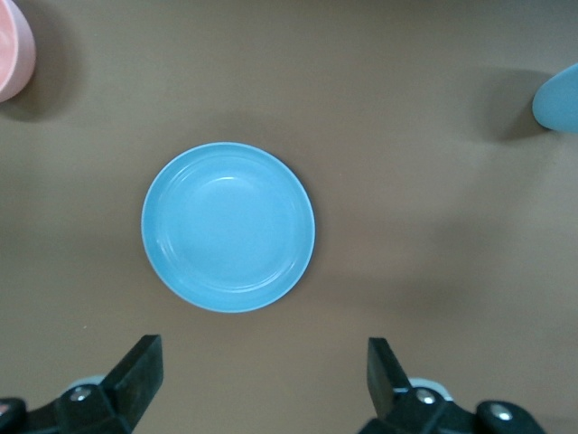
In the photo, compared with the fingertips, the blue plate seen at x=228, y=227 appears higher.
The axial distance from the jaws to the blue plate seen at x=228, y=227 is 0.258 m.
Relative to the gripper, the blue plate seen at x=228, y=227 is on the left.
